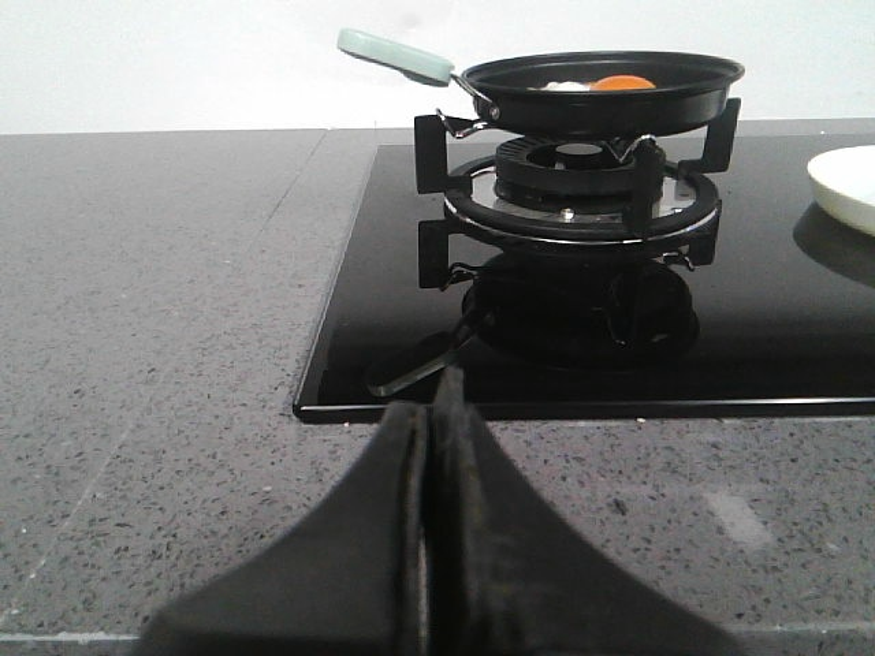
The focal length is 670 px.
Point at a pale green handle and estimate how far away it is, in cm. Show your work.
Location: (394, 53)
Endpoints: (338, 39), (452, 77)
Size in the image = √((452 - 338)² + (77 - 39)²) = 120 px
Real size ≈ 6.3 cm
Depth = focal length · real size / size in the image = 670 · 6.3 / 120 = 35.2 cm
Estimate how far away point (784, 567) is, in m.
0.183
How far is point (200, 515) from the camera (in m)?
0.205
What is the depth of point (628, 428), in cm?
23.8
